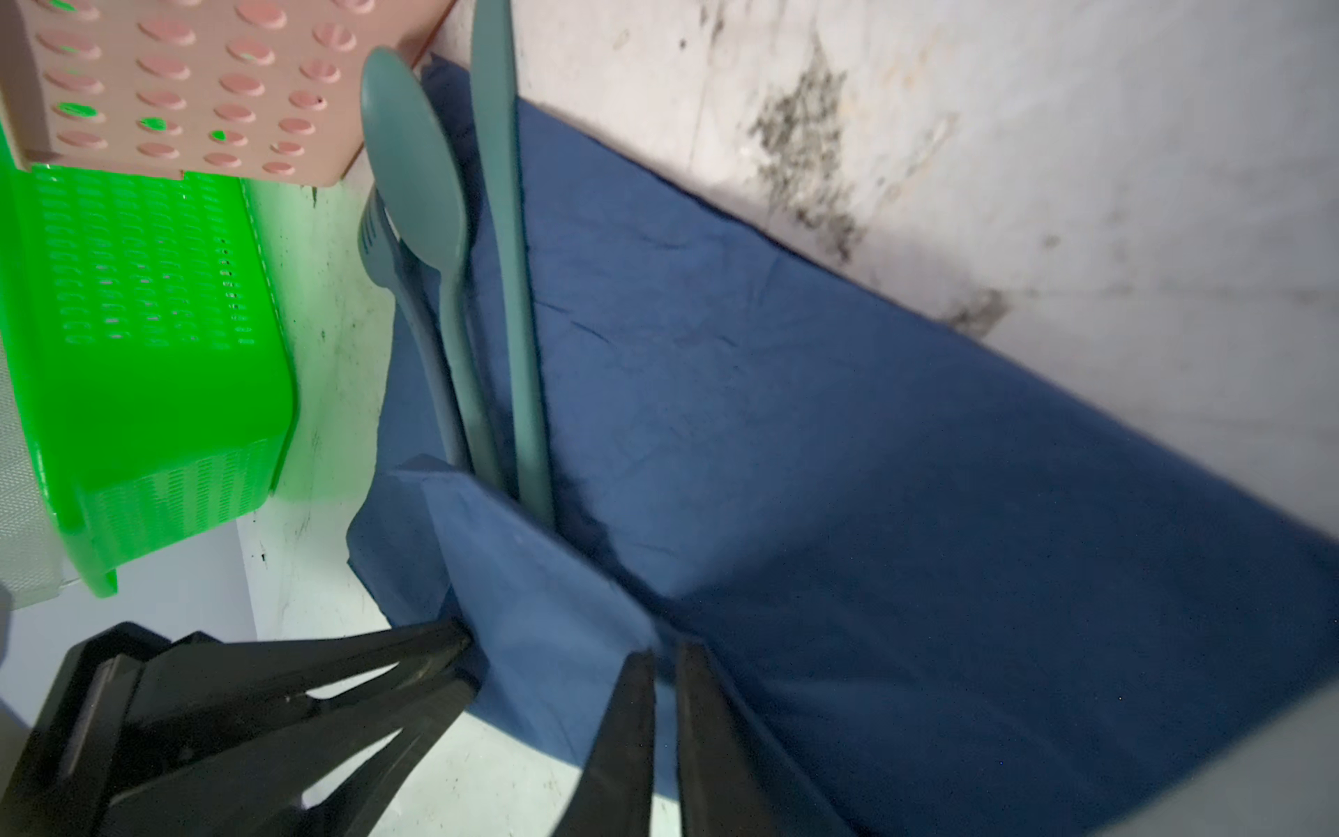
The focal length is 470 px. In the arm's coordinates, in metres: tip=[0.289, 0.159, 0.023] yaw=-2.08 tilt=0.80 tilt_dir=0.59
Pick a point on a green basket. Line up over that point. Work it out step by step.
Green basket: at (150, 370)
Going straight down, the gripper lands at: (660, 670)
Error right in the image ≈ -0.279 m
Error up in the image ≈ 0.048 m
Image right, in the arm's axes = (cos(yaw), sin(yaw)) = (cos(-2.08), sin(-2.08)) = (-0.487, -0.873)
Image up, in the arm's axes = (-sin(yaw), cos(yaw)) = (0.873, -0.487)
Move = error right * image right + error up * image up = -0.279 * (-0.487, -0.873) + 0.048 * (0.873, -0.487) = (0.178, 0.220) m
Target = tip + move = (0.289, 0.159) + (0.178, 0.220) = (0.467, 0.379) m
Distance to move = sqrt(0.178^2 + 0.220^2) = 0.283 m
Lined up already (within 0.02 m)? 0.283 >= 0.02, so no
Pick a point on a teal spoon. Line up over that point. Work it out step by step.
Teal spoon: at (411, 158)
Going straight down, the gripper lands at: (660, 670)
Error right in the image ≈ -0.078 m
Error up in the image ≈ 0.107 m
Image right, in the arm's axes = (cos(yaw), sin(yaw)) = (cos(-2.08), sin(-2.08)) = (-0.487, -0.873)
Image up, in the arm's axes = (-sin(yaw), cos(yaw)) = (0.873, -0.487)
Move = error right * image right + error up * image up = -0.078 * (-0.487, -0.873) + 0.107 * (0.873, -0.487) = (0.131, 0.016) m
Target = tip + move = (0.289, 0.159) + (0.131, 0.016) = (0.420, 0.175) m
Distance to move = sqrt(0.131^2 + 0.016^2) = 0.132 m
Lined up already (within 0.02 m)? 0.132 >= 0.02, so no
